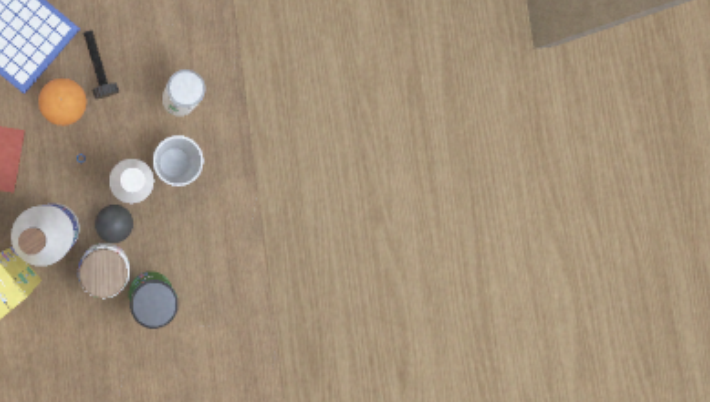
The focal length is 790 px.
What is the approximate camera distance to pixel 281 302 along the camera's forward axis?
2166 millimetres

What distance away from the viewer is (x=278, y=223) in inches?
85.09

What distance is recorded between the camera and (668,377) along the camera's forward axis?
2491 mm

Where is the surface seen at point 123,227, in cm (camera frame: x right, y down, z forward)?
(-33.4, 4.0, 110.7)

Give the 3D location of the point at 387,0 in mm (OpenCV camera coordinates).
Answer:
(85, -562, 2246)

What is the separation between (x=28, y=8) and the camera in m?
1.10

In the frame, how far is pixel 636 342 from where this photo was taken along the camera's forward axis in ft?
8.08

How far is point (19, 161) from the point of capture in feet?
3.63

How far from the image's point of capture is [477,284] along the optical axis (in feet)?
7.63

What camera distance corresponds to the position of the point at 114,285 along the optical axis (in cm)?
106.1
